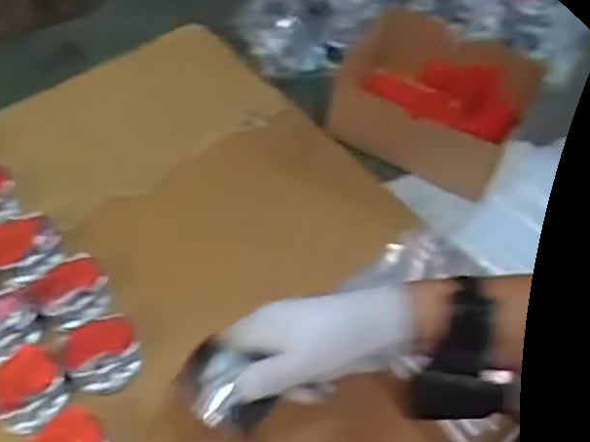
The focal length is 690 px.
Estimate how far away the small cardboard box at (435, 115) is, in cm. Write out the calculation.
Endpoints: (344, 57), (511, 134)
Real size: about 21.7 cm
Size in the image = sqrt((511 - 344)^2 + (134 - 57)^2) = 184 px
Depth = focal length * real size / size in the image = 690 * 21.7 / 184 = 81.4 cm
